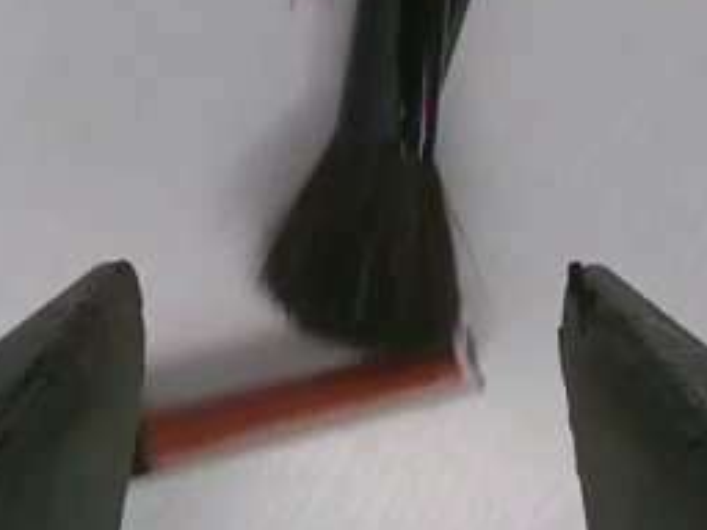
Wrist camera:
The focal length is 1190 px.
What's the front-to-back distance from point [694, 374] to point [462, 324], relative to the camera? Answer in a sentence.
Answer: In this image, point [462, 324] is behind point [694, 374] by roughly 12.2 centimeters.
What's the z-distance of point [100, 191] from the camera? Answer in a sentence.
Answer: From where the picture was taken, point [100, 191] is about 22.1 centimeters away.
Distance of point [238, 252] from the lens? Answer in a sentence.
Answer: The distance between the lens and point [238, 252] is 22.6 centimeters.
